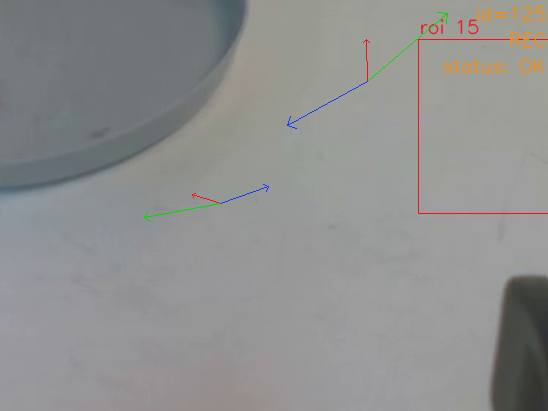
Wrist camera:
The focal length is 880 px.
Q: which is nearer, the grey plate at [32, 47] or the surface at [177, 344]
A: Should be the surface at [177, 344].
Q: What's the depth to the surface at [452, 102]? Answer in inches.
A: Maybe 13.8 inches.
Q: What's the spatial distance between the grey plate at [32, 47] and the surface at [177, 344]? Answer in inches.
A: Somewhere around 7.1 inches.
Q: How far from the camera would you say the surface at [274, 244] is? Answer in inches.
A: It's roughly 11.9 inches from the lens.
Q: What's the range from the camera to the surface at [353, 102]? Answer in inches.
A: Roughly 13.9 inches from the viewpoint.
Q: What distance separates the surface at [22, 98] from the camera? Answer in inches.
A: It's about 14.3 inches away.
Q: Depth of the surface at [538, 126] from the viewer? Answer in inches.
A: It's roughly 13.2 inches from the lens.
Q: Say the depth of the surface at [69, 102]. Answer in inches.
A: It's roughly 14.2 inches from the lens.
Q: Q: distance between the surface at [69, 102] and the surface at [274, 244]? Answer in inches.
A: I get 4.6 inches.
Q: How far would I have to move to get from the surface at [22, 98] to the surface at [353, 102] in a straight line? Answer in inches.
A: ~5.4 inches
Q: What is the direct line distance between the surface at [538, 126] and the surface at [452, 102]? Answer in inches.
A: Approximately 1.3 inches.
